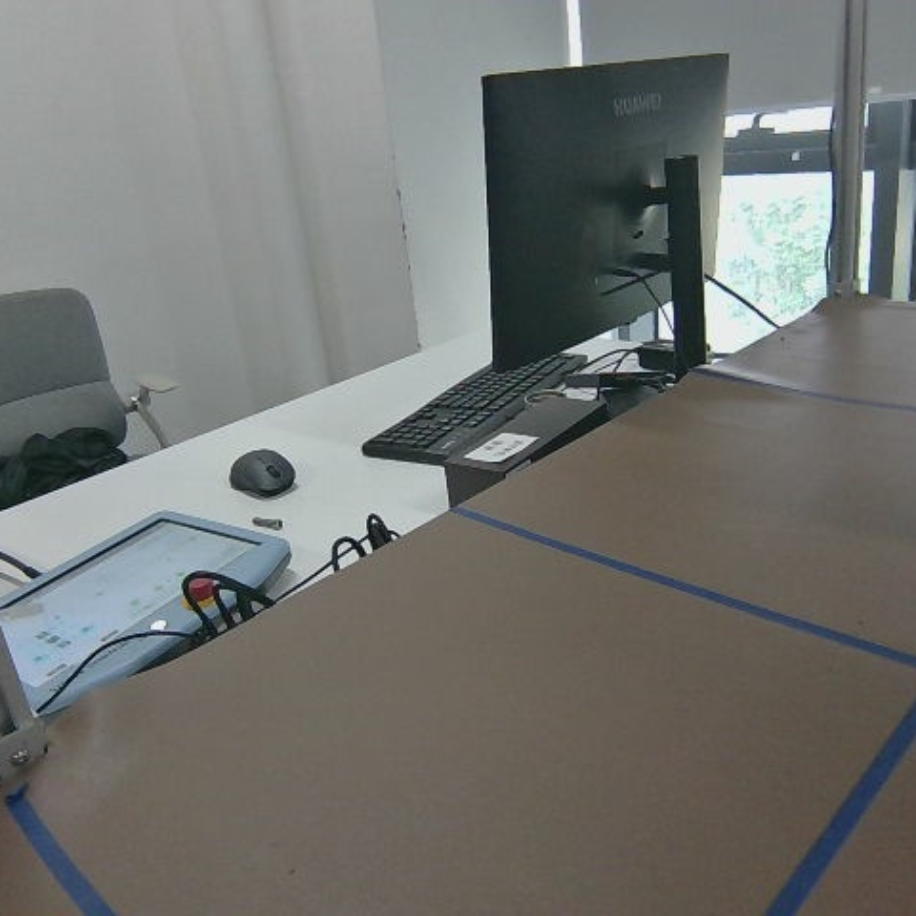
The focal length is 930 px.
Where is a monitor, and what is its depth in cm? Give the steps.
Location: (544, 247)
Edge pixels: (604, 65), (615, 326)
Span in pixels = √((615 − 604)² + (326 − 65)²) = 261 px
Physical span ≈ 31.7 cm
Depth = focal length × physical span / span in pixels = 930 × 31.7 / 261 = 113.0 cm
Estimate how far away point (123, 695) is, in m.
0.612
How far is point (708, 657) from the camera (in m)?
0.573
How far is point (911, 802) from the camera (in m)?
0.440
